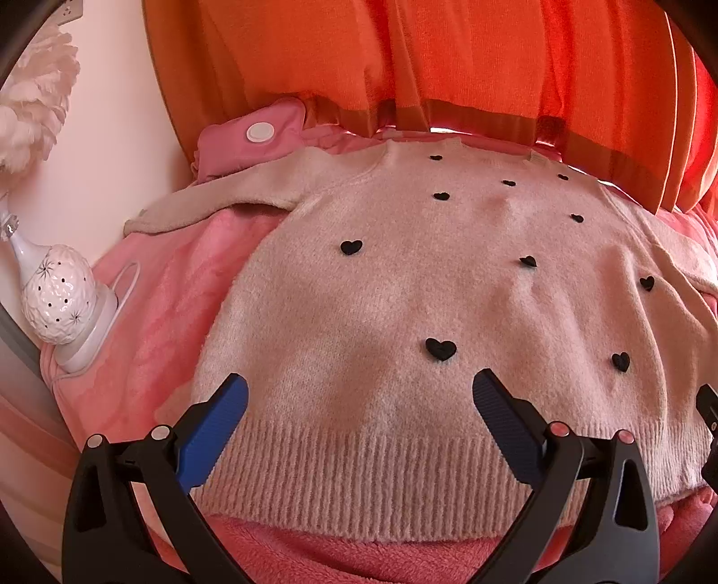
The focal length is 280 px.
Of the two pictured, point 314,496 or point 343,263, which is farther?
point 343,263

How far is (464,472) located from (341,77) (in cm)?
56.6

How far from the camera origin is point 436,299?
0.613 ft

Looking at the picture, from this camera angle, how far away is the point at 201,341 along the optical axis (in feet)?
0.662

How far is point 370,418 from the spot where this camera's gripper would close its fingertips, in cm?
3.2

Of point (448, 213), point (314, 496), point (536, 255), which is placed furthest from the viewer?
point (448, 213)

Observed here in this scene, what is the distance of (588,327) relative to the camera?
0.150 metres

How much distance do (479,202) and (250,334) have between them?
261 mm

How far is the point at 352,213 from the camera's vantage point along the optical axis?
27.7cm

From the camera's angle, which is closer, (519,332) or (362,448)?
(362,448)

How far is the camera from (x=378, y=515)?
101 mm

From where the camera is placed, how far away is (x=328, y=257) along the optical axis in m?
0.230

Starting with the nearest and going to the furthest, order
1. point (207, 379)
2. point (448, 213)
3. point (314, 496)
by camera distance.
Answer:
point (314, 496) → point (207, 379) → point (448, 213)

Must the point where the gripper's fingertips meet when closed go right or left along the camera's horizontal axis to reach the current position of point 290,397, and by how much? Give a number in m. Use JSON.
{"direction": "left", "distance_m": 0.039}

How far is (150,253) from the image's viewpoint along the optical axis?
1.019ft

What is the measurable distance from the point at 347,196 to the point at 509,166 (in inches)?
10.41

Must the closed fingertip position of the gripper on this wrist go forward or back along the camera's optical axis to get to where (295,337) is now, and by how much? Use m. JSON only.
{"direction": "forward", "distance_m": 0.046}

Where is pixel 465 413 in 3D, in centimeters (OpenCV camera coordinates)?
(5.6, 6.3, 12.8)

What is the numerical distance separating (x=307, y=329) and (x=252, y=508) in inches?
4.69

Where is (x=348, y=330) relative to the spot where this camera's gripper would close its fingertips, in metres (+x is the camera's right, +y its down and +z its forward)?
(-0.006, -0.011, 0.046)

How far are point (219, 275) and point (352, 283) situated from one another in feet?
0.483

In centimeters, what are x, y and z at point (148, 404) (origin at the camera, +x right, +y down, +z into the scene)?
(-16.8, 8.9, 16.0)

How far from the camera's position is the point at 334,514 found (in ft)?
0.339

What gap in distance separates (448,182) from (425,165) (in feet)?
0.214

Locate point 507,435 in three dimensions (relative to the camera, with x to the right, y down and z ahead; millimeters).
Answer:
(52, 49, 77)

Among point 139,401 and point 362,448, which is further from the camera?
point 139,401

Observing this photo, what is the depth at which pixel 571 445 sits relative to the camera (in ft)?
0.180
